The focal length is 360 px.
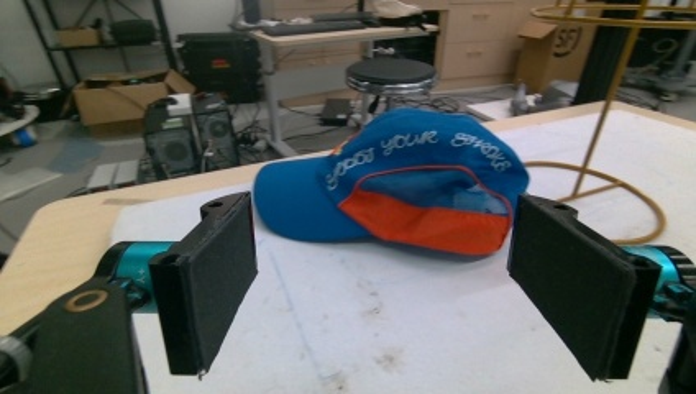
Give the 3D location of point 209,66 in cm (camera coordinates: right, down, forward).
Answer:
(-100.4, -94.2, 256.1)

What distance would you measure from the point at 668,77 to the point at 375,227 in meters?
3.890

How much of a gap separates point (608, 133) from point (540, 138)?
0.116 m

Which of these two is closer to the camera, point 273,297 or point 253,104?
point 273,297

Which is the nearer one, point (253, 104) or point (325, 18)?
point (325, 18)

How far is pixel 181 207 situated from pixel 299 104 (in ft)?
7.829

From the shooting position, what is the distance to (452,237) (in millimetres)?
292

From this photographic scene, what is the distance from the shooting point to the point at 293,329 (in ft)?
0.812

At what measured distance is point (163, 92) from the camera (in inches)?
84.44

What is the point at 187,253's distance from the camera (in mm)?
69

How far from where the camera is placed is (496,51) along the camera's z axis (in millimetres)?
2984

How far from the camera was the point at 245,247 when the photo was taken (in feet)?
0.312

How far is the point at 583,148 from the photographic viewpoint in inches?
19.35

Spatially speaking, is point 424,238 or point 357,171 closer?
point 424,238

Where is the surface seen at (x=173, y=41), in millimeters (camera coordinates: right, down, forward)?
(-1285, -1138, 2595)

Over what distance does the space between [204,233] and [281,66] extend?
1.994 metres

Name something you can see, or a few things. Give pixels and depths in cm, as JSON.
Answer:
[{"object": "baseball cap", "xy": [386, 176], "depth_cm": 31.5}]

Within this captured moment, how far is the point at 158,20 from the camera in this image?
2433mm
